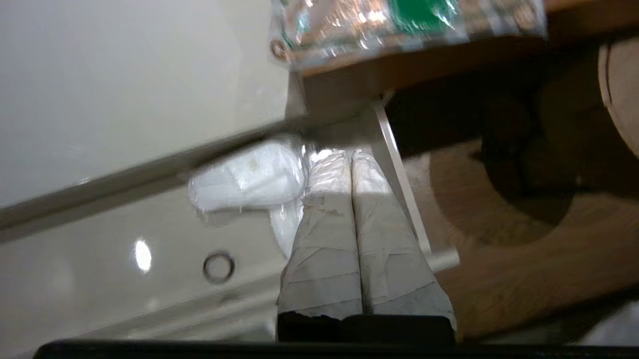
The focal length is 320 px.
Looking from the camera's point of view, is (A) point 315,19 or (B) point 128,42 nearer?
(A) point 315,19

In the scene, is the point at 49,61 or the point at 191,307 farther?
the point at 191,307

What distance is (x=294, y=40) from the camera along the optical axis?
312 millimetres

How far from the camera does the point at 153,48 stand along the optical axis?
0.491 m

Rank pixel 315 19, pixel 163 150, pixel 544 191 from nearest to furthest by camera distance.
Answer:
pixel 315 19, pixel 163 150, pixel 544 191

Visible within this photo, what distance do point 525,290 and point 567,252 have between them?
204 mm

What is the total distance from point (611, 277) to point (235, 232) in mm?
1293

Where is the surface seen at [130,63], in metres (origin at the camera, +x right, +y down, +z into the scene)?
(-0.293, -0.179, 0.490)

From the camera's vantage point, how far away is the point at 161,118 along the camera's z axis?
482 mm

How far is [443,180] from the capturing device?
1083 mm

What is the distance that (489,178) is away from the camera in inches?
43.32

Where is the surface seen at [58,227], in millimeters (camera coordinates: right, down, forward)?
(-552, 100, 669)

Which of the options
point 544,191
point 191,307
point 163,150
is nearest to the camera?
point 163,150

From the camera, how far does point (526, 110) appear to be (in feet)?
3.667

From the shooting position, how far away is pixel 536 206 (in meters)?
1.128

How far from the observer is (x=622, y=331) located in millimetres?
775

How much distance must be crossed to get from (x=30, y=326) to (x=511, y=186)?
4.469ft

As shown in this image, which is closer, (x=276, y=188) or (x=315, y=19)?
(x=315, y=19)

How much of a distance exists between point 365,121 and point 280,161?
0.699 feet

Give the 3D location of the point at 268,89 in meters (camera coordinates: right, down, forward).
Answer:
(-0.081, -0.136, 0.485)

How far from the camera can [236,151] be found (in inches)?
23.71

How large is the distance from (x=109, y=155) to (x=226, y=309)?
292mm

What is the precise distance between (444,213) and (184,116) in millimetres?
877
